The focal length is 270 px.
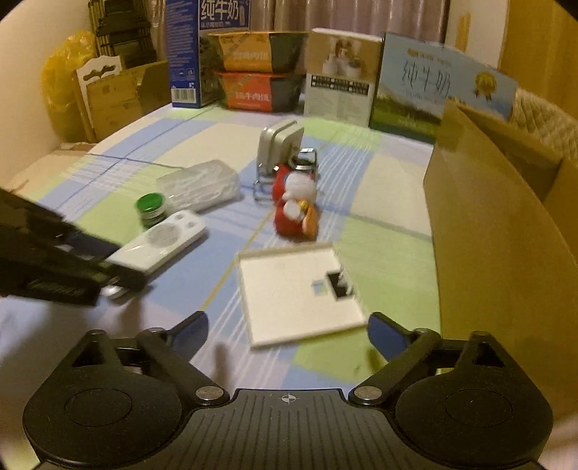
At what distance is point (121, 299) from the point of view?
0.192 m

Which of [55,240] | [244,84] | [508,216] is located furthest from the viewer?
[244,84]

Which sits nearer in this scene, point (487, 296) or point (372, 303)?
point (487, 296)

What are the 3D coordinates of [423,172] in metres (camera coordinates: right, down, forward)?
(0.209, -0.119, 0.365)

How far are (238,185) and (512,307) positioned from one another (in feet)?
0.894

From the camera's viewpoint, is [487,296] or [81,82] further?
[81,82]

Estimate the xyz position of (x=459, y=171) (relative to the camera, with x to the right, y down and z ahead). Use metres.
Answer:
(0.155, -0.071, 0.201)

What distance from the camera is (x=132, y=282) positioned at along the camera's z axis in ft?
0.576

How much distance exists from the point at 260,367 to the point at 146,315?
9.6cm

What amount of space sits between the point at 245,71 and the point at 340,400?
55.4 cm

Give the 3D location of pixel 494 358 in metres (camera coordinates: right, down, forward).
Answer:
(0.068, 0.035, 0.064)

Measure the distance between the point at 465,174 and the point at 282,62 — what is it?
407 mm

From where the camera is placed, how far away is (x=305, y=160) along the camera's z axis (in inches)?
12.23

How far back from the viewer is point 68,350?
15.1 cm

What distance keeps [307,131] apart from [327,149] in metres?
0.075

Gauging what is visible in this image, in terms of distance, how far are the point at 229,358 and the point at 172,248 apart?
0.109 meters

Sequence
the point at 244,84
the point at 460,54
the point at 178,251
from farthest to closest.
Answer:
the point at 244,84 → the point at 460,54 → the point at 178,251

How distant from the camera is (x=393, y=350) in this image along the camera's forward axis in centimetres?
10.5

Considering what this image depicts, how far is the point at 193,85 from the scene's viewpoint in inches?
19.19

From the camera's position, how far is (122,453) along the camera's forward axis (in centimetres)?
3.3

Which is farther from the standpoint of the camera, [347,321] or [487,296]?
[347,321]

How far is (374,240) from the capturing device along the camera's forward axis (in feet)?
0.845

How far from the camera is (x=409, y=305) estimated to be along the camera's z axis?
0.204m
